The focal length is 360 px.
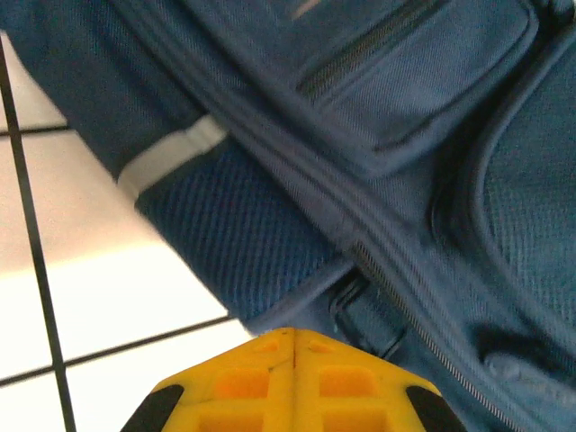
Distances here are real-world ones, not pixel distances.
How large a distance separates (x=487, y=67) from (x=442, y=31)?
2.3 centimetres

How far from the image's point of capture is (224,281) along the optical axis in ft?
0.450

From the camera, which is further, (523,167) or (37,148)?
(37,148)

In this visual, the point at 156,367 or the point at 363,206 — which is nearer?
the point at 363,206

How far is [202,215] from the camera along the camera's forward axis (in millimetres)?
135

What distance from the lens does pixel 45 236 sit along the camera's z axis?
149 millimetres

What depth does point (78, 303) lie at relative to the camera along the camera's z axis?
0.491 feet

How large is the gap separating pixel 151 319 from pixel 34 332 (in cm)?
4.5

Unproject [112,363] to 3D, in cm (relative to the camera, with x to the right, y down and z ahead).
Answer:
(-7.4, 6.2, 15.1)

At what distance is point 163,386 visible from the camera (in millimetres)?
64

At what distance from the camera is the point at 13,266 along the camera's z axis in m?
0.144

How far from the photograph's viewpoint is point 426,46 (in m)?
0.130

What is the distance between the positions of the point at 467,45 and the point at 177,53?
0.108 m

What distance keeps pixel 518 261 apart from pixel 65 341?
6.91 inches

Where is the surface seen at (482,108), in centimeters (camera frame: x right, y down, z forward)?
(7.5, -4.2, 13.5)

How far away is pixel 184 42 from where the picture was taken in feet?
0.404

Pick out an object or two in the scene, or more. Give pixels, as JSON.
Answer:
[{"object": "zip", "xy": [421, 330]}]
